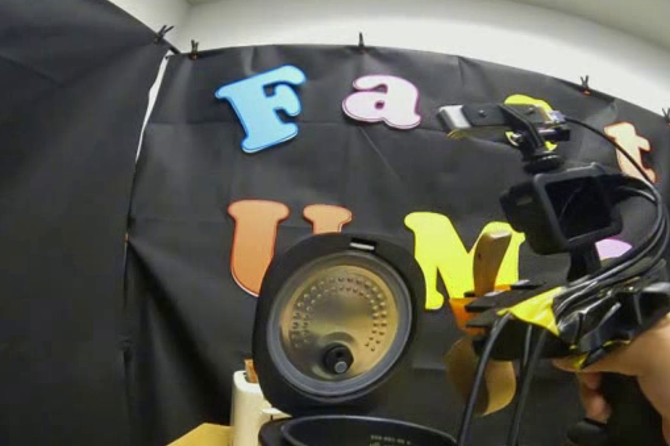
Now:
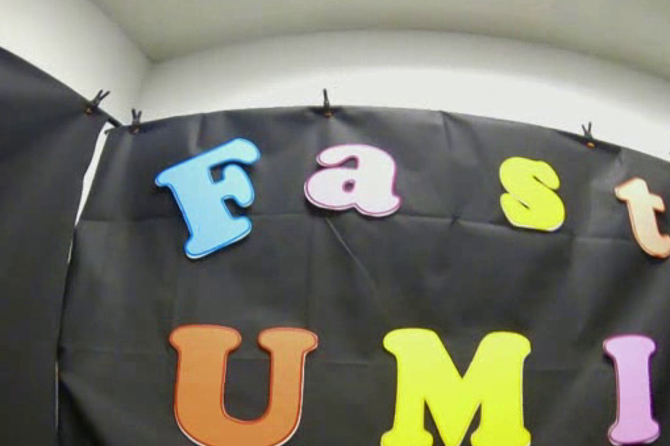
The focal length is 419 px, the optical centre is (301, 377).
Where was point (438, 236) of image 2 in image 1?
[452, 147]
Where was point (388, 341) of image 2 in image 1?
[409, 220]
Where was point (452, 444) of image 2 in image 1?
[458, 304]
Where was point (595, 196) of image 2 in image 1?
[587, 131]
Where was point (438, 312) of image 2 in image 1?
[450, 202]
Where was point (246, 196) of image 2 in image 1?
[294, 108]
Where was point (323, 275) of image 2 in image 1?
[356, 169]
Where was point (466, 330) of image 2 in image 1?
[472, 217]
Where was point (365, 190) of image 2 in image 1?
[392, 109]
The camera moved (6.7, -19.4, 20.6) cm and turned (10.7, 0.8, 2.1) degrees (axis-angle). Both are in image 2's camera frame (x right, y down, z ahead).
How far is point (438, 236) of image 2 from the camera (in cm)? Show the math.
Match in image 1: (452, 147)
Lens distortion: too large to triangulate
Depth ≈ 90.4 cm
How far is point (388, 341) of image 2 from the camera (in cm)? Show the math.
Match in image 1: (409, 220)
Lens distortion: too large to triangulate
Depth ≈ 90.7 cm
